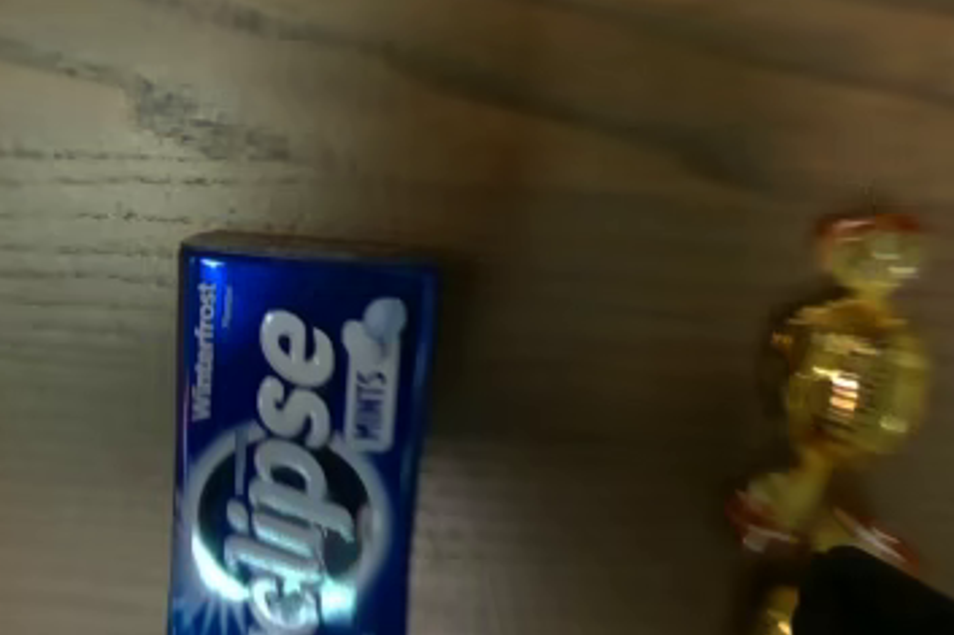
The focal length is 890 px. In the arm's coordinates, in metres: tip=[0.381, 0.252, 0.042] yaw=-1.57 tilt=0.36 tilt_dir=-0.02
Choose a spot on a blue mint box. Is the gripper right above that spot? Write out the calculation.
Blue mint box: pixel (306, 317)
Spot straight below the gripper: (398, 450)
Offset right in the picture: about -0.014 m
Offset up in the picture: about 0.020 m
Picture right, in the arm's axes = (cos(yaw), sin(yaw)) = (cos(-1.57), sin(-1.57)) = (0.001, -1.000)
Picture up, in the arm's axes = (-sin(yaw), cos(yaw)) = (1.000, 0.001)
Move = offset right * picture right + offset up * picture up = -0.014 * (0.001, -1.000) + 0.020 * (1.000, 0.001) = (0.020, 0.014) m
Goal = tip + move = (0.381, 0.252) + (0.020, 0.014) = (0.401, 0.266) m
Distance to move = sqrt(0.020^2 + 0.014^2) = 0.024 m
Lined up (within 0.02 m)? 0.024 >= 0.02, so no
